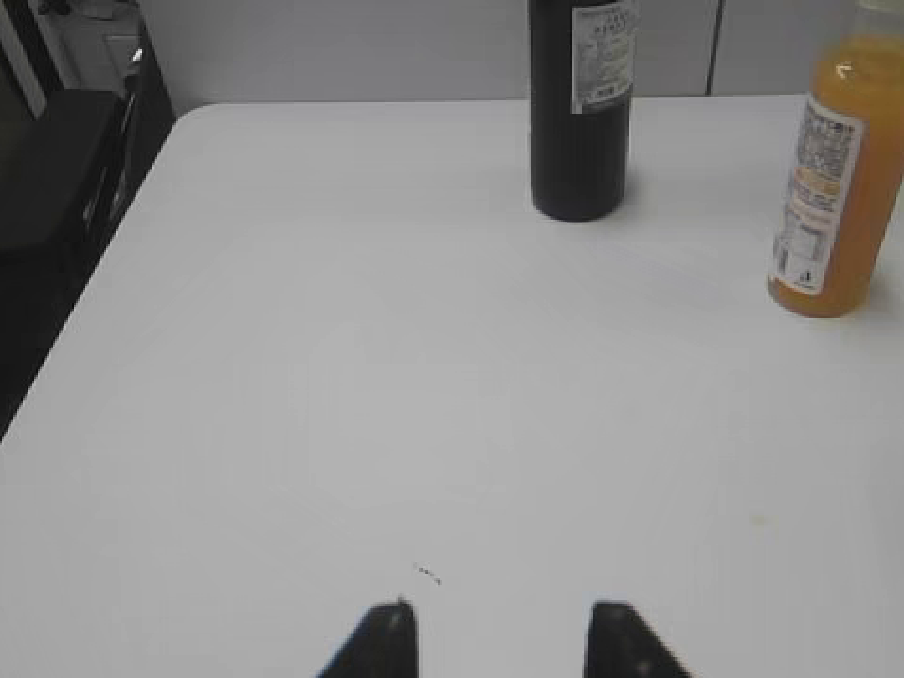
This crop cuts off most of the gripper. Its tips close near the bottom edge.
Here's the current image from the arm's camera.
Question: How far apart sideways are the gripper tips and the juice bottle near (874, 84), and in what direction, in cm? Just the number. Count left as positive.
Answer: -16.7

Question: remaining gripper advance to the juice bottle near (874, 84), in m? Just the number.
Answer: 0.335

